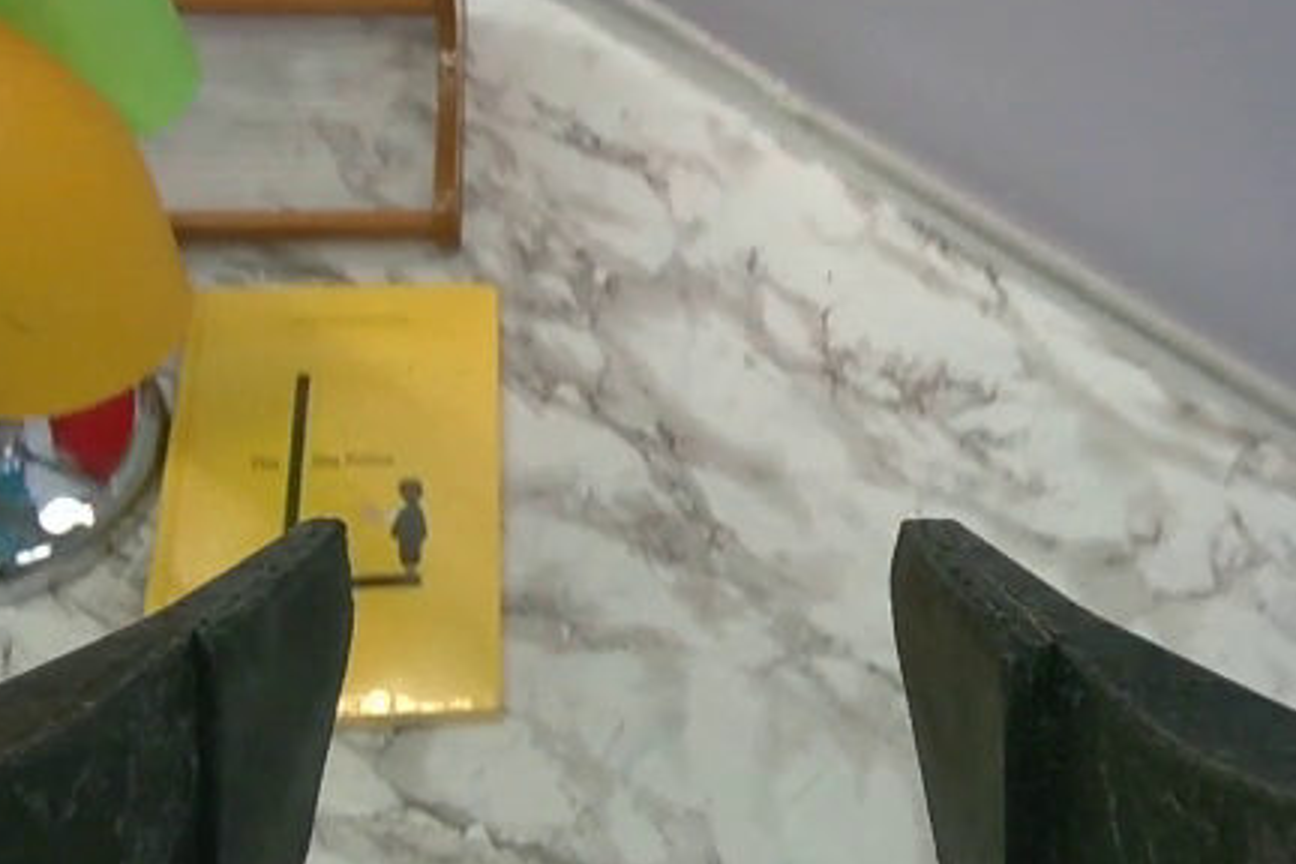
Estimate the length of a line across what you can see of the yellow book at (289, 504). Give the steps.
Actual size ≈ 14.8 cm
Endpoints: (160, 504), (499, 504)
Size in pixels = 499 − 160 = 339 px
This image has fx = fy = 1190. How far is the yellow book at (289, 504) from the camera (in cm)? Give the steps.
Distance from the camera = focal length × actual size ÷ size in pixels = 1190 × 14.8 ÷ 339 = 52.0 cm
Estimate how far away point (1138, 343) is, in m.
0.626
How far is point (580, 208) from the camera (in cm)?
64.1
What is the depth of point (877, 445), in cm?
58.0
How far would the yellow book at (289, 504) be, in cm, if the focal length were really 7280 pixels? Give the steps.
Distance from the camera = focal length × actual size ÷ size in pixels = 7280 × 14.8 ÷ 339 = 317.8 cm
